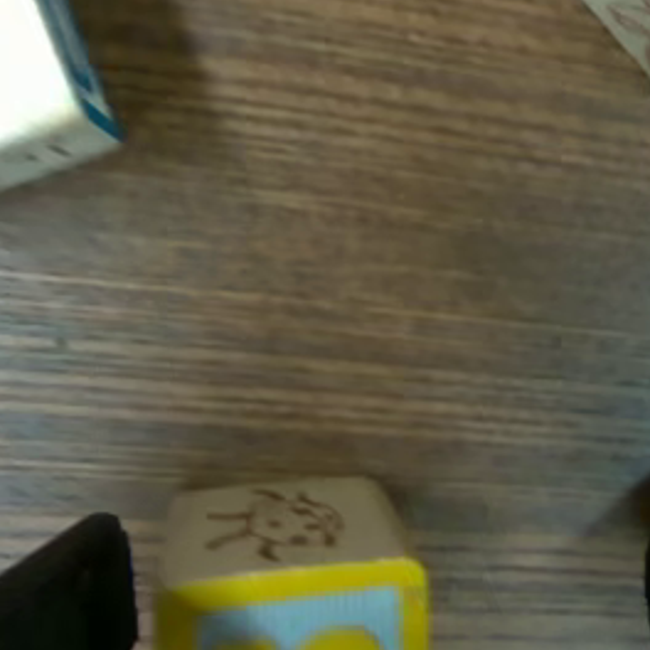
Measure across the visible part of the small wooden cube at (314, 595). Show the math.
Physical size: about 2.9 cm
Edge pixels: (158, 595), (424, 595)
Size in pixels = 424 - 158 = 266 px
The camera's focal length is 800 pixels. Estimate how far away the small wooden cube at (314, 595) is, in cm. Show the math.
Distance = focal length * physical size / size in pixels = 800 * 2.9 / 266 = 8.7 cm
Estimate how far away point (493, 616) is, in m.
0.13
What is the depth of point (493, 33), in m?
0.12
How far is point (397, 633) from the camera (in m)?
0.09
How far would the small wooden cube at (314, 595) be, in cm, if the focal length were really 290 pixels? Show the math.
Distance = focal length * physical size / size in pixels = 290 * 2.9 / 266 = 3.2 cm
